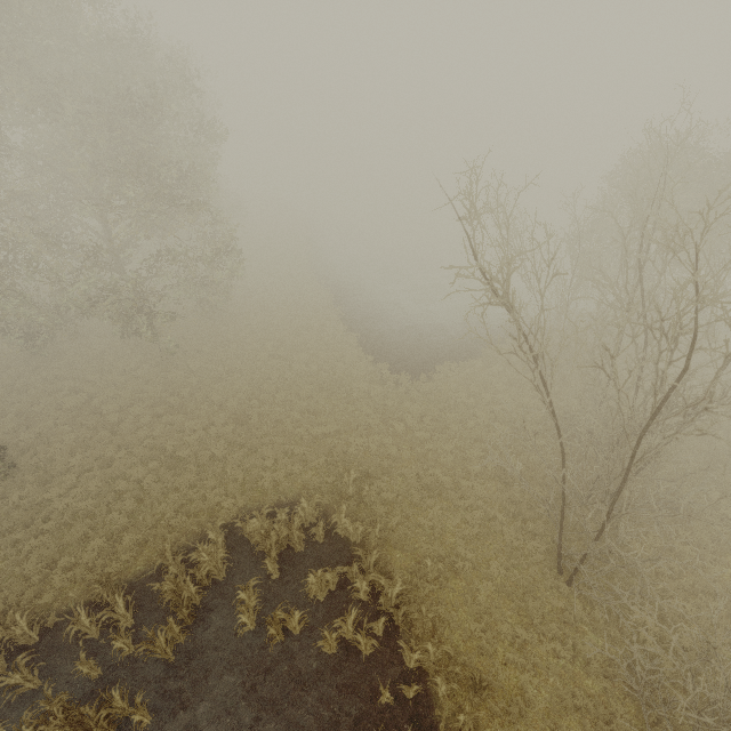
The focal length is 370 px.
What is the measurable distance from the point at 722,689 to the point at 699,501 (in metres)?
6.33

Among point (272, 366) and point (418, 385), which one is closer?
point (418, 385)

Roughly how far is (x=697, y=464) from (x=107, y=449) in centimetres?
2581

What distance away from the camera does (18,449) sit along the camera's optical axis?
55.2ft

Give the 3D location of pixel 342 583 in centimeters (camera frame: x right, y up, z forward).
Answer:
(-78, -726, 1219)

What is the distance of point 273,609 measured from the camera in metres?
11.6

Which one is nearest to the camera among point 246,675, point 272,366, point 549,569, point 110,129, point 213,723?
point 213,723

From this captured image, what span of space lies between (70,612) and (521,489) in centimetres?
1628

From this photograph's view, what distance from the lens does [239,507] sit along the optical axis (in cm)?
1440

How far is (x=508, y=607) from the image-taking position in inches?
453

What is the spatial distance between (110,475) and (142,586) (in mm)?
5550

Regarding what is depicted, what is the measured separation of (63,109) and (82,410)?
44.7 ft

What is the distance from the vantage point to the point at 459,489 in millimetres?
15062

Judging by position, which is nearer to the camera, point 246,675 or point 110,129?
point 246,675

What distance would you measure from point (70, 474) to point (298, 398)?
1022 centimetres

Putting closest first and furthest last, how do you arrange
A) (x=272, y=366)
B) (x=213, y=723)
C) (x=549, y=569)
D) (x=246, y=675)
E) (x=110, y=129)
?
1. (x=213, y=723)
2. (x=246, y=675)
3. (x=549, y=569)
4. (x=110, y=129)
5. (x=272, y=366)

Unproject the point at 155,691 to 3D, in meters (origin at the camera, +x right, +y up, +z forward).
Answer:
(-5.74, -8.93, 10.01)

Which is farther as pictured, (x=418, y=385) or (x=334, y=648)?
(x=418, y=385)

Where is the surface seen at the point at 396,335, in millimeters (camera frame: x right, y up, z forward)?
(2175, 2096, 25312)

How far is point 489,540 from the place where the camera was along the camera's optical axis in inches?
520

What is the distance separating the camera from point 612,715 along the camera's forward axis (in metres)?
9.02

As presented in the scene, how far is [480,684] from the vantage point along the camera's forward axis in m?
9.23
